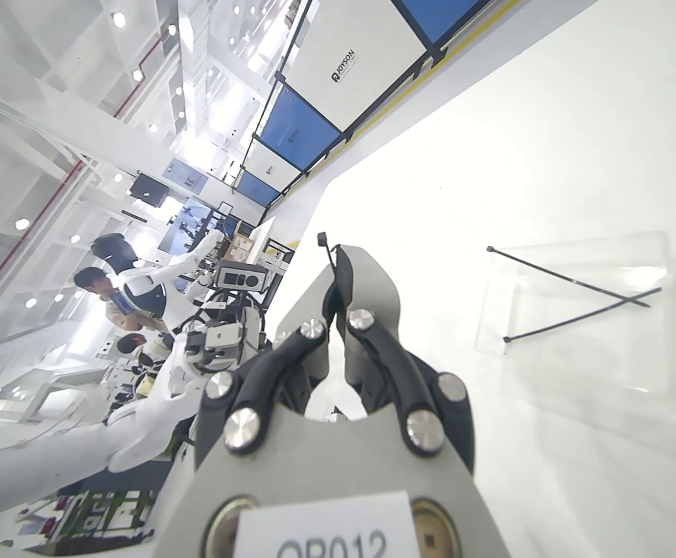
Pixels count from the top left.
### How much extra depth does the point at <252, 66> have over the point at <257, 383>?
15.4 ft

### How much extra depth does the point at <145, 194> have over the point at <540, 20>?
10.5 ft

### How much extra depth does the point at <156, 180> have over the point at <311, 31>?
7.8 ft

### How far is the point at <456, 122> from where the picture was taken?
1.4 ft

### Checking: how far is the point at <456, 122> from the point at <257, 383>?
1.6 ft

